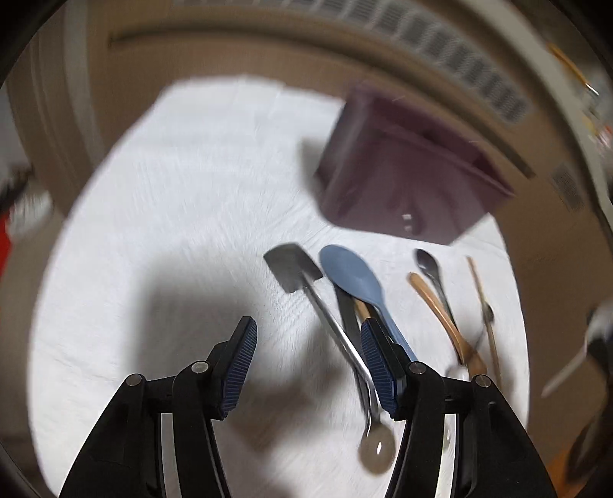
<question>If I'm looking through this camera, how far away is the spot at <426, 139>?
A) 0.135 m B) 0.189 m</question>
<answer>B</answer>
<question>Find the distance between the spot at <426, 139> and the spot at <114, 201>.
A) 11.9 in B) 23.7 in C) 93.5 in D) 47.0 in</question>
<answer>A</answer>
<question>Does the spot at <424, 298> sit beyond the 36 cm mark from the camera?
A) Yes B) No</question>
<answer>B</answer>
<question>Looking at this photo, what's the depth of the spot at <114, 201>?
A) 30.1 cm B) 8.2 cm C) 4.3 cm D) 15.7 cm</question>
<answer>D</answer>
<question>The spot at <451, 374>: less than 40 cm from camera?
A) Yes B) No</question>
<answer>A</answer>
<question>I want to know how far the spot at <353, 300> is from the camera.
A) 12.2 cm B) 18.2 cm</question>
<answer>B</answer>
